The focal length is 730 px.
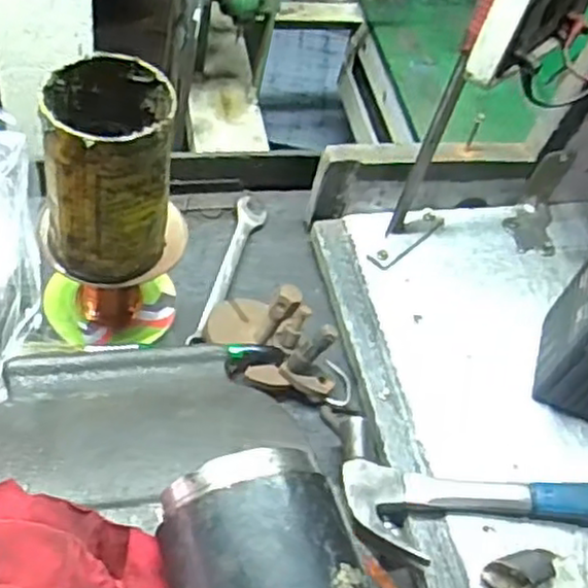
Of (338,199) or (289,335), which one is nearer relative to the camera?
(289,335)

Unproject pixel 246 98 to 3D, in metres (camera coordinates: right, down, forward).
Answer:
(-0.075, -0.281, 1.094)

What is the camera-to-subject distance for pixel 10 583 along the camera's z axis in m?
0.28

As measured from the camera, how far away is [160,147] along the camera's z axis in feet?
1.31

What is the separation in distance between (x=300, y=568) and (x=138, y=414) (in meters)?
0.18

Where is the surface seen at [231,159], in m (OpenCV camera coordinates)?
(-0.075, -0.150, 0.841)

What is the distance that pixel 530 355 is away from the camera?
0.76 m

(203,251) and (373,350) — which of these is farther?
(203,251)

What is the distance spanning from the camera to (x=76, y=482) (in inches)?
13.37

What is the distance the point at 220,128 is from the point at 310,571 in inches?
33.64

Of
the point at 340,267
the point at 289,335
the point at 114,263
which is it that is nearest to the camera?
the point at 114,263

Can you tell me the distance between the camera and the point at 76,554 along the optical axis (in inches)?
11.63

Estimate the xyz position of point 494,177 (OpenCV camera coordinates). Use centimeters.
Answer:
(21.3, -12.3, 84.8)

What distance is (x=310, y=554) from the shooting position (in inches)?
9.89

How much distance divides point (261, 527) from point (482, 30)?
17.11 inches

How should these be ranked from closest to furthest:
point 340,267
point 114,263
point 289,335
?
1. point 114,263
2. point 289,335
3. point 340,267

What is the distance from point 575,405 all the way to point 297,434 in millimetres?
404

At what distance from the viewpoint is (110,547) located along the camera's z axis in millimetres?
295

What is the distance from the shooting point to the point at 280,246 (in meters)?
0.84

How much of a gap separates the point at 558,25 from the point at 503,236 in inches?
10.52

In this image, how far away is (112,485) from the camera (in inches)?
13.56

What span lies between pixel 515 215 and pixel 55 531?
2.298 ft

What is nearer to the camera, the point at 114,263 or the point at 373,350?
the point at 114,263
